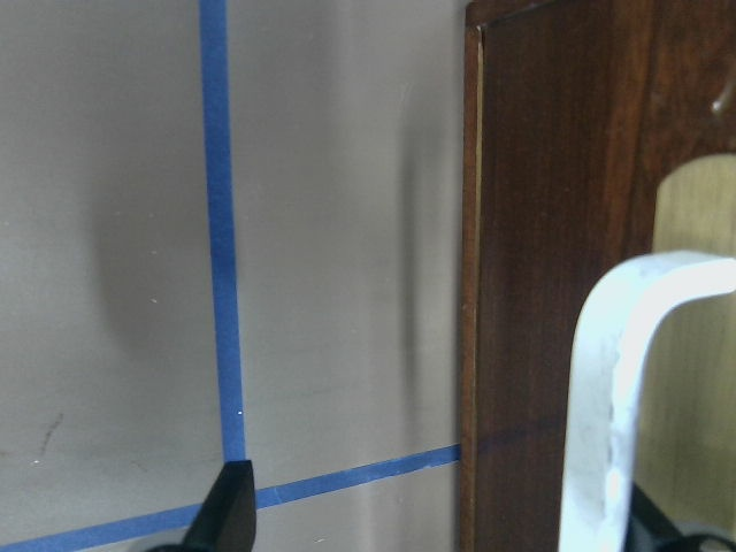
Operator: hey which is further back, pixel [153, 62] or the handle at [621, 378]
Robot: Pixel [153, 62].
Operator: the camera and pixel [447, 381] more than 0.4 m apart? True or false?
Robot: False.
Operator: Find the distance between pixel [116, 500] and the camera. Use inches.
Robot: 9.5 in.
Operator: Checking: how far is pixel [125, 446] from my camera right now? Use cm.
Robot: 23.7 cm.
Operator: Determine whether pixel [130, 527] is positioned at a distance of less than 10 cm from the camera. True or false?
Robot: False.
